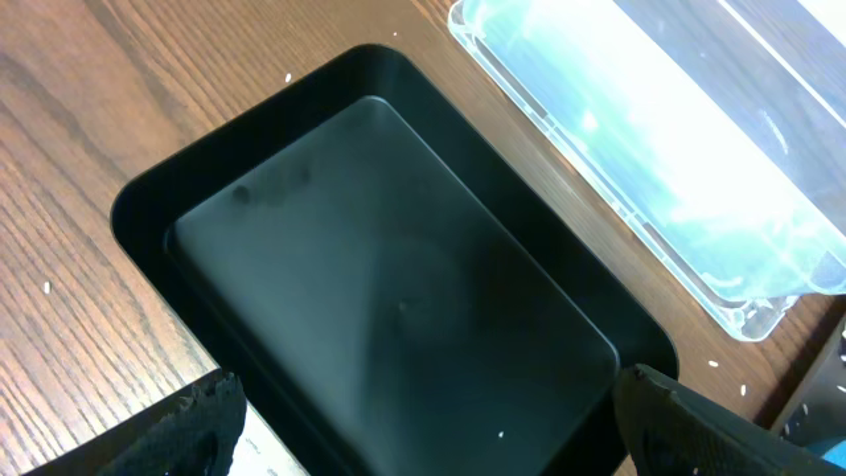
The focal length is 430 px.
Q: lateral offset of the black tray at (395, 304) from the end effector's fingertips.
The lateral move that lines the hand up with the black tray at (395, 304) is 1.7 centimeters left.
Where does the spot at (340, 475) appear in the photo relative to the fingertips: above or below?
In the photo, the spot at (340, 475) is below the fingertips.
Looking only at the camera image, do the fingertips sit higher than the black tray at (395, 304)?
No.
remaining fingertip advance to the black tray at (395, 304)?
The approach-axis offset between the TCP and the black tray at (395, 304) is 14.1 centimeters.
